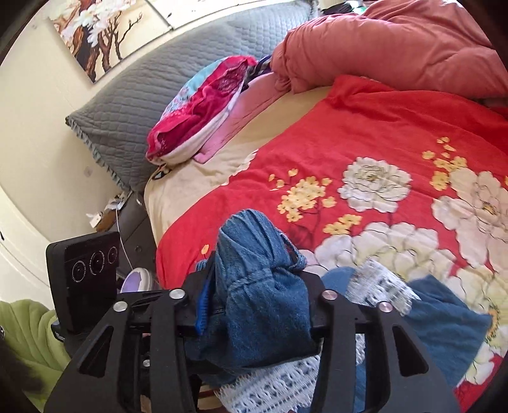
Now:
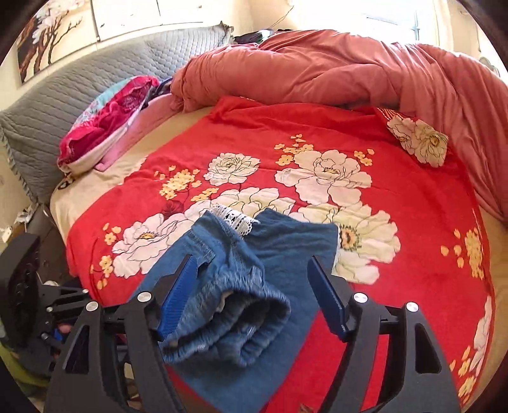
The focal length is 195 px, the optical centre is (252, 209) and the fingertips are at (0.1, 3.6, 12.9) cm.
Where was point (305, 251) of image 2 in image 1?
[452, 350]
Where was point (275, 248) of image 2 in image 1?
[427, 340]
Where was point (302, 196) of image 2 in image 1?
[462, 249]
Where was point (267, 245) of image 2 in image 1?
[421, 334]
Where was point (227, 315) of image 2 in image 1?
out of view
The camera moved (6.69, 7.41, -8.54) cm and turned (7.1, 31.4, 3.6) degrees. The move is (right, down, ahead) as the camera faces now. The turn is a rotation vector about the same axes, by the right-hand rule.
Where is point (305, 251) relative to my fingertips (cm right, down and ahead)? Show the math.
Match in image 1: (452, 350)
Lens distortion: too large to triangulate
Depth: about 20.5 cm
Right of the camera: about 5.9 cm
Down from the camera: about 4.6 cm
From the fingertips = (right, down, depth) - fingertips = (5.9, 4.6, 20.5) - (0.1, 3.6, 12.9) = (5.8, 1.0, 7.6) cm
Is that point where the fingertips would close? no
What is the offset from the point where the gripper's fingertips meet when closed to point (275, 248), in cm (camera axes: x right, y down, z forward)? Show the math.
Match in image 1: (427, 340)
Lens distortion: too large to triangulate
Depth: about 21.7 cm
Right of the camera: about 2.7 cm
Down from the camera: about 4.4 cm
From the fingertips = (right, down, depth) - fingertips = (2.7, 4.4, 21.7) - (0.1, 3.6, 12.9) = (2.6, 0.8, 8.8) cm
Is that point where the fingertips would close? no
